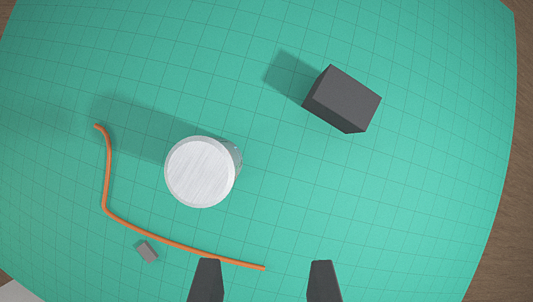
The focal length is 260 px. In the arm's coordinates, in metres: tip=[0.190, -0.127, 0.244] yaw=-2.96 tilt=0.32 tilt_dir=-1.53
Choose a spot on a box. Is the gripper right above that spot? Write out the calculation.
Box: pixel (342, 101)
Going straight down, the gripper lands at: (258, 190)
Error right in the image ≈ 0.082 m
Error up in the image ≈ 0.101 m
Image right, in the arm's axes = (cos(yaw), sin(yaw)) = (cos(-2.96), sin(-2.96)) = (-0.984, -0.181)
Image up, in the arm's axes = (-sin(yaw), cos(yaw)) = (0.181, -0.984)
Move = error right · image right + error up · image up = 0.082 · (-0.984, -0.181) + 0.101 · (0.181, -0.984) = (-0.062, -0.114) m
New position = tip + move = (0.190, -0.127) + (-0.062, -0.114) = (0.128, -0.241) m
Length of the move = √((-0.062)² + (-0.114)²) = 0.130 m
Lined up (within 0.02 m)? 0.130 ≥ 0.02, so no
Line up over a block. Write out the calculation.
Block: pixel (147, 251)
Going straight down, the gripper lands at: (258, 190)
Error right in the image ≈ -0.145 m
Error up in the image ≈ -0.087 m
Image right, in the arm's axes = (cos(yaw), sin(yaw)) = (cos(-2.96), sin(-2.96)) = (-0.984, -0.181)
Image up, in the arm's axes = (-sin(yaw), cos(yaw)) = (0.181, -0.984)
Move = error right · image right + error up · image up = -0.145 · (-0.984, -0.181) + (-0.087) · (0.181, -0.984) = (0.127, 0.112) m
New position = tip + move = (0.190, -0.127) + (0.127, 0.112) = (0.317, -0.015) m
Length of the move = √(0.127² + 0.112²) = 0.169 m
Lined up to begin with (within 0.02 m)? 0.169 ≥ 0.02, so no
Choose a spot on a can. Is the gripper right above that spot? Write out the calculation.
Can: pixel (202, 170)
Going straight down, the gripper lands at: (258, 190)
Error right in the image ≈ -0.042 m
Error up in the image ≈ 0.038 m
Image right, in the arm's axes = (cos(yaw), sin(yaw)) = (cos(-2.96), sin(-2.96)) = (-0.984, -0.181)
Image up, in the arm's axes = (-sin(yaw), cos(yaw)) = (0.181, -0.984)
Move = error right · image right + error up · image up = -0.042 · (-0.984, -0.181) + 0.038 · (0.181, -0.984) = (0.048, -0.030) m
New position = tip + move = (0.190, -0.127) + (0.048, -0.030) = (0.238, -0.157) m
Length of the move = √(0.048² + (-0.030)²) = 0.057 m
Lined up (within 0.02 m)? 0.057 ≥ 0.02, so no
